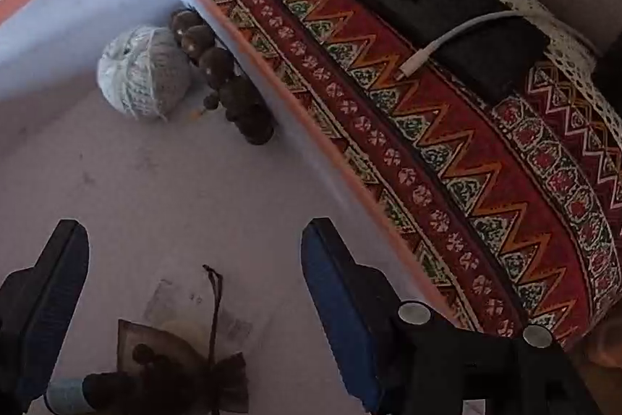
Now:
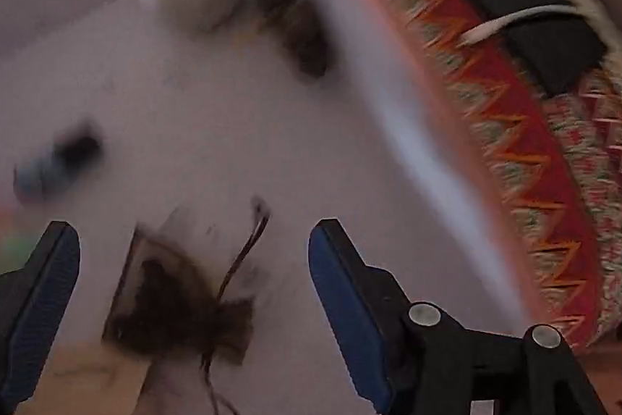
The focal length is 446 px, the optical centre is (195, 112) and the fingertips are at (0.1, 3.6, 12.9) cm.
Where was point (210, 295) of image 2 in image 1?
[202, 359]
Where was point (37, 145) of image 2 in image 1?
[31, 240]
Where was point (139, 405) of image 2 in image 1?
out of view
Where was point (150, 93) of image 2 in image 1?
[120, 180]
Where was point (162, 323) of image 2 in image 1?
[165, 403]
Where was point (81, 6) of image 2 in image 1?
[50, 112]
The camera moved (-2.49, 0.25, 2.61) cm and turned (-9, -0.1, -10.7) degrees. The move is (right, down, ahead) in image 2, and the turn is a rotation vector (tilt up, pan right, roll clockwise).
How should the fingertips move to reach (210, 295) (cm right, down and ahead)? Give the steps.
Same point in image 1: (202, 359)
Lens distortion: too large to triangulate
Depth by eye: about 21.0 cm
Right of the camera: about 0.8 cm
Down from the camera: about 9.2 cm
Offset = (right, down, depth) - fingertips = (0.8, 9.2, 21.0) - (0.1, 3.6, 12.9) = (0.7, 5.6, 8.1) cm
Between the fingers? no
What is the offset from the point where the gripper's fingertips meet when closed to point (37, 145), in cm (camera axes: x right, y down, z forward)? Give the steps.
Same point in image 1: (31, 240)
Lens distortion: too large to triangulate
Depth by eye: about 29.2 cm
Right of the camera: about -10.8 cm
Down from the camera: about 2.3 cm
Offset = (right, down, depth) - fingertips = (-10.8, 2.3, 29.2) - (0.1, 3.6, 12.9) = (-10.9, -1.3, 16.3) cm
Between the fingers? no
